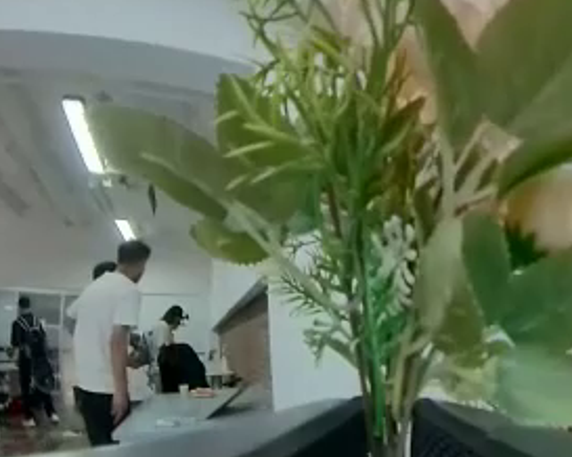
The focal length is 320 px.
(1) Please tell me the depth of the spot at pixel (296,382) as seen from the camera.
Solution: 35.7 inches
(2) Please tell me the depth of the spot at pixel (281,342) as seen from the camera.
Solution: 41.8 inches
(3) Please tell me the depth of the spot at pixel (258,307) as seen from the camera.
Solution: 93.7 inches
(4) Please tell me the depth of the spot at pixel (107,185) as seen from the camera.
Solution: 143.2 inches
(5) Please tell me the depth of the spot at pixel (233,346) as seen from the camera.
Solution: 132.7 inches
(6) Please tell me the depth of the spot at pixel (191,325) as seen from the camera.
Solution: 163.5 inches
